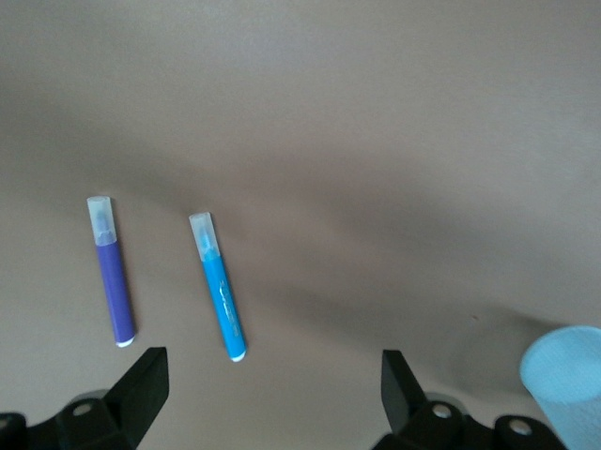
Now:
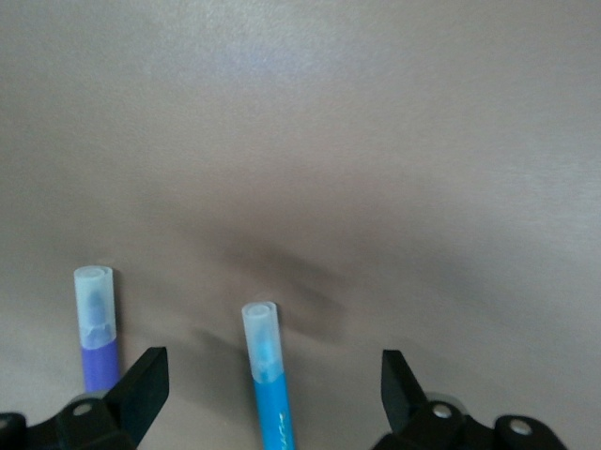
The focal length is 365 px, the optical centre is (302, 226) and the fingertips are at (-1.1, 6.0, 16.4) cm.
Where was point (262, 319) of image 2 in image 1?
[200, 220]
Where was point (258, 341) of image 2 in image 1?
[200, 235]
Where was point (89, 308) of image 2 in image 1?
[98, 221]
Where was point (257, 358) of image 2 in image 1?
[201, 246]
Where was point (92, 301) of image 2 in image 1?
[99, 216]
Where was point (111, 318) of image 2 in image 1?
[112, 227]
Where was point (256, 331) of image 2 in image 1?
[198, 228]
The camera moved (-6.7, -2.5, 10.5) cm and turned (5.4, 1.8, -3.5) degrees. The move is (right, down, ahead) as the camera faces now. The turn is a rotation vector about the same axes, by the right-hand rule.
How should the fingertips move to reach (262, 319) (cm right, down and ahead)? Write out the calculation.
Match in image 1: (200, 220)
Lens distortion: small
Without the rotation = (200, 220) rotated by (-5.4, -1.8, 3.5) degrees = (187, 248)
Disparity in x = 187 − 262 = -75 px
Pixels from centre = 187 − 302 = -115 px
Depth = (focal length × move right − pixels from centre × move ahead) / disparity = (365 × (-6.7) − (-115) × 10.5) / (-75) = (-2445.5 − (-1207.5)) / (-75) = -1238 / (-75) = 16.5 cm
Right of the camera = (x − centre x) × depth / focal length = (262 − 302) × 16.5 / 365 = -1.8 cm
Down from the camera = (y − centre y) × depth / focal length = (319 − 226) × 16.5 / 365 = 4.2 cm
Offset = (right, down, depth) − fingertips = (-1.8, 4.2, 16.5) − (-1.1, 6.0, 16.4) = (-0.7, -1.8, 0.1) cm
Would closing now pinch that exact spot? maybe
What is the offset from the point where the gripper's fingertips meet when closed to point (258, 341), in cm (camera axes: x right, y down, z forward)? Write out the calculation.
Match in image 1: (200, 235)
Lens distortion: small
Without the rotation = (200, 235) rotated by (-5.4, -1.8, 3.5) degrees = (185, 263)
Disparity in y = 263 − 341 = -78 px
Pixels from centre = 263 − 226 = 37 px
Depth = (focal length × move down − pixels from centre × move ahead) / disparity = (365 × (-2.5) − 37 × 10.5) / (-78) = (-912.5 − 388.5) / (-78) = -1301 / (-78) = 16.7 cm
Right of the camera = (x − centre x) × depth / focal length = (258 − 302) × 16.7 / 365 = -2.0 cm
Down from the camera = (y − centre y) × depth / focal length = (341 − 226) × 16.7 / 365 = 5.3 cm
Offset = (right, down, depth) − fingertips = (-2.0, 5.3, 16.7) − (-1.1, 6.0, 16.4) = (-0.9, -0.7, 0.3) cm
Would closing now pinch that exact spot? yes
